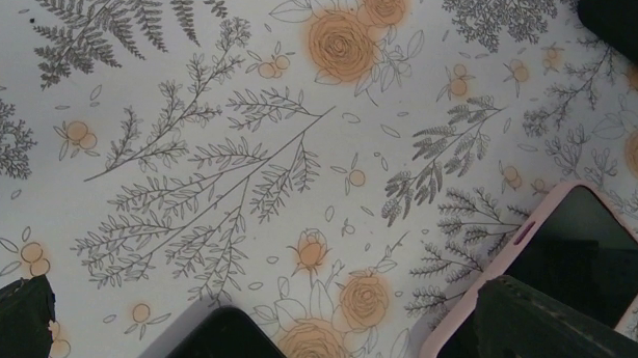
planar gripper move to the pink phone case at (461, 310) (cm; count right and up as positive) ... +10.7, -11.0
the black phone-shaped slab at (636, 1) left-right offset relative to the gripper (cm; positive means right) ... +26.0
the black phone-shaped slab at (636, 1) approach depth from the gripper tips (cm) ... 25.3
